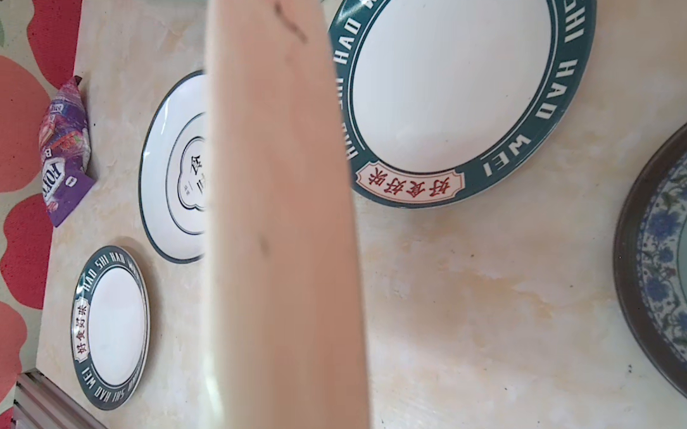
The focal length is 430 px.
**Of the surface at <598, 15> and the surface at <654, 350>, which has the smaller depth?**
It's the surface at <654, 350>.

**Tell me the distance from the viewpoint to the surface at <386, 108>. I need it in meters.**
Estimated at 0.327 metres.

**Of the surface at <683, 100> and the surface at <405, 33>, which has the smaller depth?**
The surface at <683, 100> is closer to the camera.

